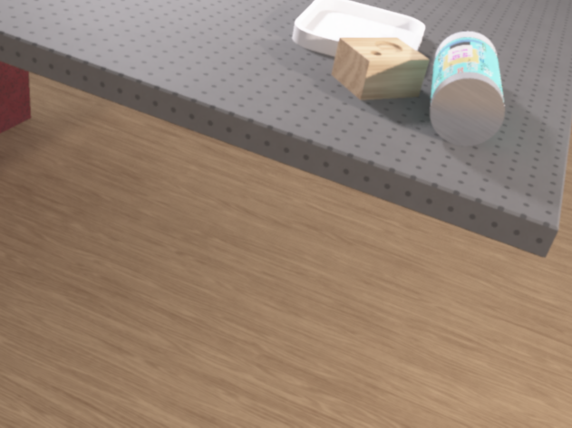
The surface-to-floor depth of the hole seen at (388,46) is 3 mm.
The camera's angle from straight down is 56°.
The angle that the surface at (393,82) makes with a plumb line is 0°.
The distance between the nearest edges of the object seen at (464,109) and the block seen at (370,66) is 7 mm.
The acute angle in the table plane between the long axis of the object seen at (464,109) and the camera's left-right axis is 78°.
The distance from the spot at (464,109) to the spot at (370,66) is 99 mm.
